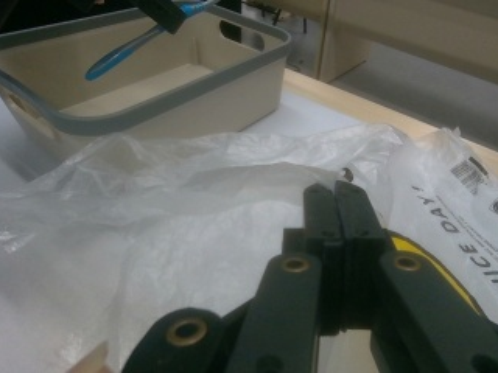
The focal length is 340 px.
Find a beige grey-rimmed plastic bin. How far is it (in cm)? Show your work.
Position in the image: (195, 87)
Endpoints: (1, 97), (286, 55)
Size in the image = √((286 - 1)² + (97 - 55)²) = 288 px
True size ≈ 28.1 cm
Depth = focal length · true size / size in the image = 340 · 28.1 / 288 = 33.2 cm
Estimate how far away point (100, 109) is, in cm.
40.5
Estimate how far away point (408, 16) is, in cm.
149.8
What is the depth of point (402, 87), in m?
2.120
